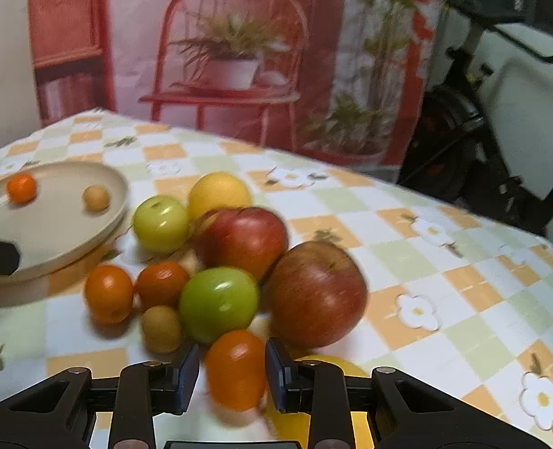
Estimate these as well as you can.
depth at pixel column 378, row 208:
38 cm
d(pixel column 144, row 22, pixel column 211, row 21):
17 cm
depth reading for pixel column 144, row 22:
69 cm
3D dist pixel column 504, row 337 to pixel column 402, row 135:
110 cm
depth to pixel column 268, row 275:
22 cm
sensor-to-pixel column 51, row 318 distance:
19 cm
